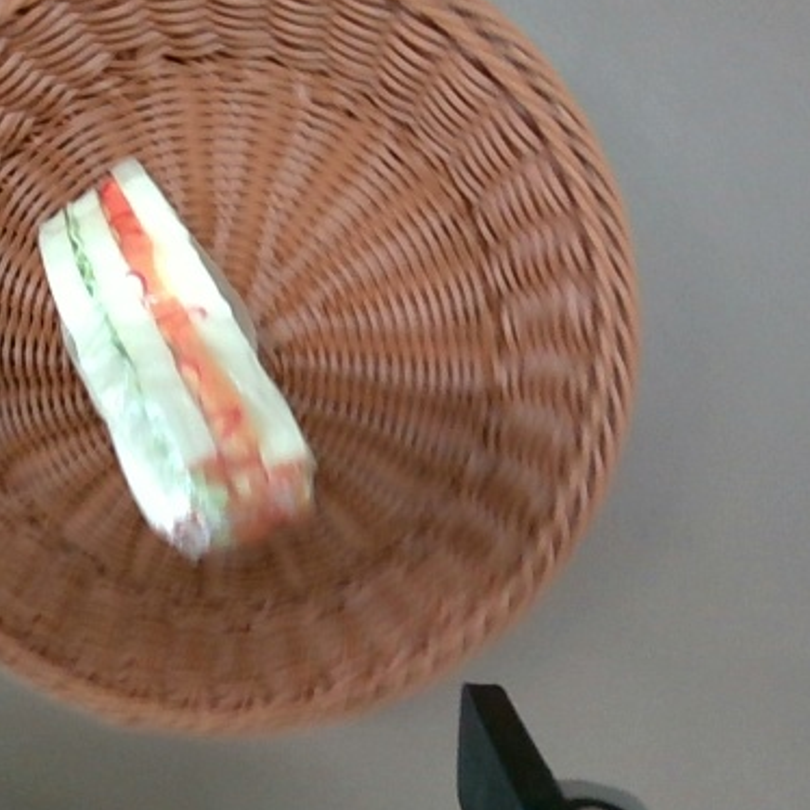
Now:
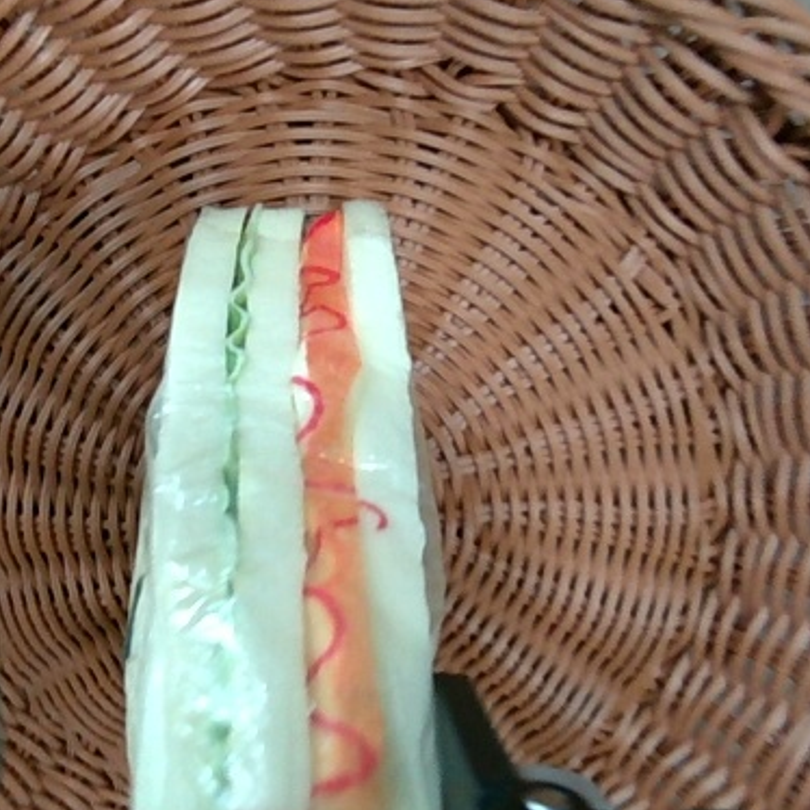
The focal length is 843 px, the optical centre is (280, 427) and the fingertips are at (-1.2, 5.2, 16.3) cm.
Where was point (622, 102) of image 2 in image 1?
[219, 11]
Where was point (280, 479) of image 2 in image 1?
[140, 325]
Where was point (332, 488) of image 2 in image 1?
[170, 313]
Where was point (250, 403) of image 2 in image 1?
[108, 301]
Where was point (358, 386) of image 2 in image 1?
[157, 256]
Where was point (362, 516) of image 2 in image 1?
[191, 316]
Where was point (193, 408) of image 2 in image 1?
[79, 320]
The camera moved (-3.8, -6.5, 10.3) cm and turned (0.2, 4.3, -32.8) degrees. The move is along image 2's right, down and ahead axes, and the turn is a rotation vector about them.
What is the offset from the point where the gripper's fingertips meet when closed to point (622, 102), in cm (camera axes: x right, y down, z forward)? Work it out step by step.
Match in image 1: (219, 11)
Lens distortion: small
Corrected for the turn = (219, 11) rotated by (-0.2, -4.3, 32.8) degrees = (393, 31)
Disparity in x = 393 - 622 = -229 px
Pixels from centre = 393 - 280 = 113 px
Depth = (focal length * move right - pixels from centre * move ahead) / disparity = (843 * (-3.8) - 113 * 10.3) / (-229) = (-3203.4 - 1163.9) / (-229) = -4367.3 / (-229) = 19.1 cm
Right of the camera = (x - centre x) * depth / focal length = (622 - 280) * 19.1 / 843 = 7.7 cm
Down from the camera = (y - centre y) * depth / focal length = (102 - 427) * 19.1 / 843 = -7.4 cm
Offset = (right, down, depth) - fingertips = (7.7, -7.4, 19.1) - (-1.2, 5.2, 16.3) = (8.9, -12.6, 2.8) cm
Between the fingers? no
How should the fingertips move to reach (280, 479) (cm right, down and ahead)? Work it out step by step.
Match in image 1: (140, 325)
Lens distortion: small
Corrected for the turn = (140, 325) rotated by (-0.2, -4.3, 32.8) degrees = (156, 249)
Disparity in y = 249 - 479 = -230 px
Pixels from centre = 249 - 427 = -178 px
Depth = (focal length * move down - pixels from centre * move ahead) / disparity = (843 * (-6.5) - (-178) * 10.3) / (-230) = (-5479.5 - (-1833.4)) / (-230) = -3646.1 / (-230) = 15.9 cm
Right of the camera = (x - centre x) * depth / focal length = (280 - 280) * 15.9 / 843 = 0.0 cm
Down from the camera = (y - centre y) * depth / focal length = (479 - 427) * 15.9 / 843 = 1.0 cm
Offset = (right, down, depth) - fingertips = (0.0, 1.0, 15.9) - (-1.2, 5.2, 16.3) = (1.2, -4.2, -0.4) cm
Between the fingers? no
